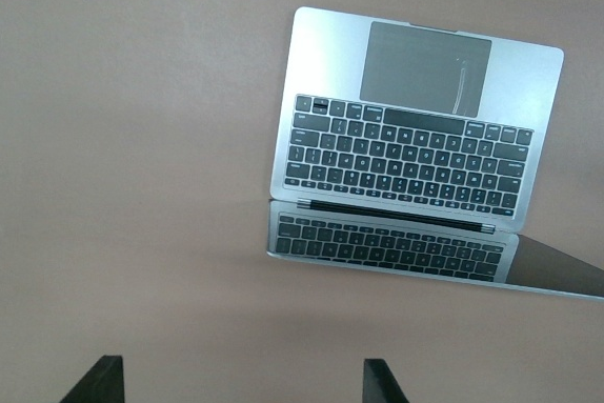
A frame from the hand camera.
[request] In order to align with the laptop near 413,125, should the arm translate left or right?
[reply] right
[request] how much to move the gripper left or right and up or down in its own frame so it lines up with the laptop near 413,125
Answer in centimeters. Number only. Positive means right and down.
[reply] [17.0, -13.3]
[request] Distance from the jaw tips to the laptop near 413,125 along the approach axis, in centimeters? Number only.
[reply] 30.6
